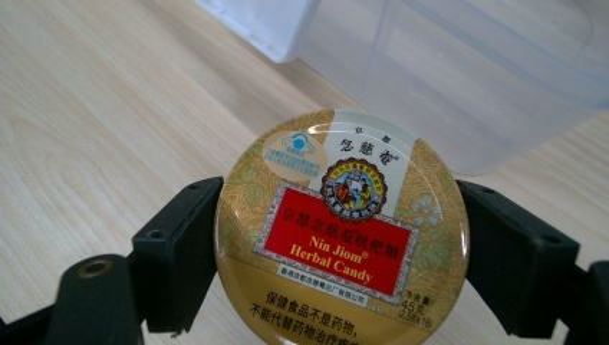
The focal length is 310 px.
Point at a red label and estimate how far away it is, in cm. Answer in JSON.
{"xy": [356, 250], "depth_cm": 7.1}
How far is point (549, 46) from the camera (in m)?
0.223
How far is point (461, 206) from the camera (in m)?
0.073
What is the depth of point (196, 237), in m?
0.071
